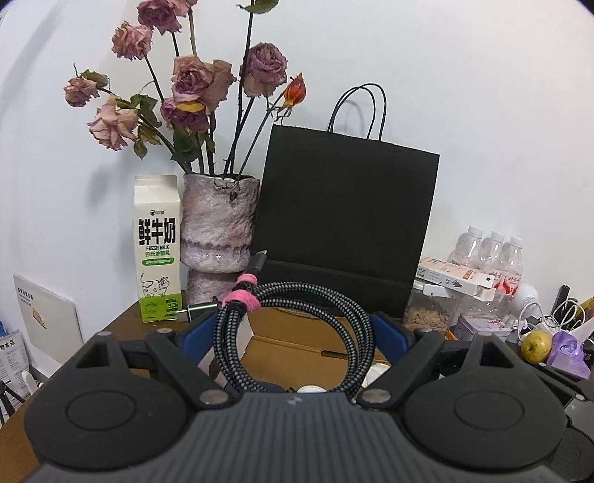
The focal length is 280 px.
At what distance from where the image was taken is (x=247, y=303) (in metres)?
0.15

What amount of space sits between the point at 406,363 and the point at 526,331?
0.66m

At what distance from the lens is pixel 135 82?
454mm

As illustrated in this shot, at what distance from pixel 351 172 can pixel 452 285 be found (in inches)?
9.37

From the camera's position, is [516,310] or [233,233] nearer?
[233,233]

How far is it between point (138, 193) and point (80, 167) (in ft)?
1.19

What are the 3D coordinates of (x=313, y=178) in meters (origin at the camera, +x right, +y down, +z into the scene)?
(0.025, -0.098, 0.382)

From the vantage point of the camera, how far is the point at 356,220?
38.7cm

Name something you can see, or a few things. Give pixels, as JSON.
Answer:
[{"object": "coiled braided cable", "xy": [293, 334]}]

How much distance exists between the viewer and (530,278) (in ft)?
1.59

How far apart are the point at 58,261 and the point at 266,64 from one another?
0.77m

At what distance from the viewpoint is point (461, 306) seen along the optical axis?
46.0 centimetres

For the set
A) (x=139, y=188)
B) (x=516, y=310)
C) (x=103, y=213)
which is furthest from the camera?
(x=103, y=213)

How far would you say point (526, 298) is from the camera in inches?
17.25

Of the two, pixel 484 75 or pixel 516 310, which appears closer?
pixel 484 75

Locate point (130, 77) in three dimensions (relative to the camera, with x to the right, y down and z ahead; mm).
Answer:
(-369, -381, 451)

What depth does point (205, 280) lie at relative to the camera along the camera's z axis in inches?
16.88

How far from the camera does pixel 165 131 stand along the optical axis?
397 millimetres
